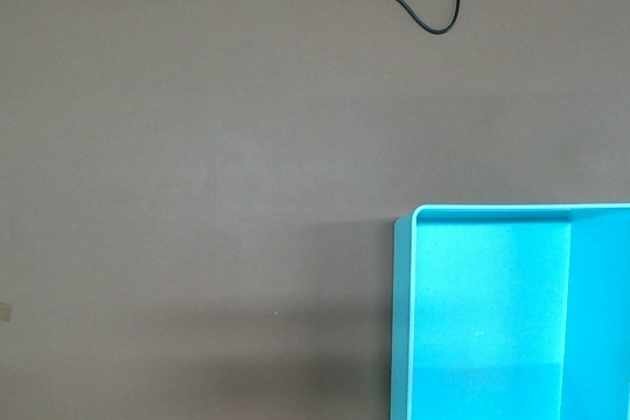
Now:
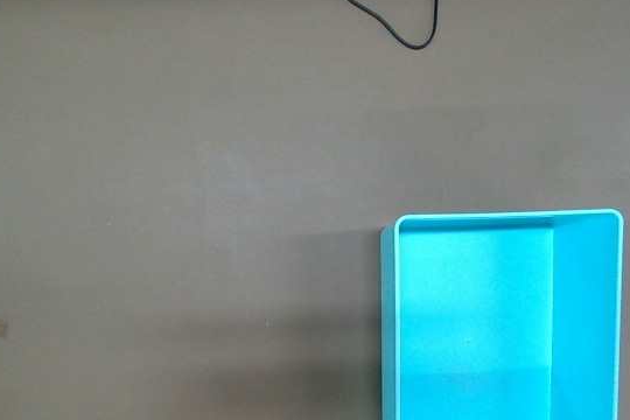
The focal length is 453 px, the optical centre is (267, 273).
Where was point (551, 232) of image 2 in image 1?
[568, 226]
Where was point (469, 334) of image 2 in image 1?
[481, 328]
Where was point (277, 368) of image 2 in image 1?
[285, 358]
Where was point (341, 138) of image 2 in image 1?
[357, 124]
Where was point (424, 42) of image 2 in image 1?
[445, 27]
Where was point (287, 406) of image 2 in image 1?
[294, 397]
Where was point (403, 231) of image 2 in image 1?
[420, 221]
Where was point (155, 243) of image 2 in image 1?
[164, 228]
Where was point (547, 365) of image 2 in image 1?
[560, 362]
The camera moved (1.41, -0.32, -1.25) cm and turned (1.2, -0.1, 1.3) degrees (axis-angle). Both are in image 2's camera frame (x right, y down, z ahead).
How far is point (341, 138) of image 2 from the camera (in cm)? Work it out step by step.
Match in image 1: (357, 124)
Lens distortion: small
Corrected for the turn = (357, 124) rotated by (-1.2, 0.1, -1.3) degrees = (354, 132)
Disparity in x = 354 - 341 = 13 px
Pixels from centre = 354 - 267 = 87 px
Depth = (focal length * move right - pixels from centre * move ahead) / disparity = (453 * 1.41 - 87 * (-1.25)) / 13 = (638.73 - (-108.75)) / 13 = 747.48 / 13 = 57.5 cm
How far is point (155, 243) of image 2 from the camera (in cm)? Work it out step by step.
Match in image 1: (164, 228)
Lens distortion: small
Corrected for the turn = (164, 228) rotated by (-1.2, 0.1, -1.3) degrees = (164, 240)
Disparity in x = 164 - 155 = 9 px, too small to triangulate
Depth by eye: about 57.8 cm
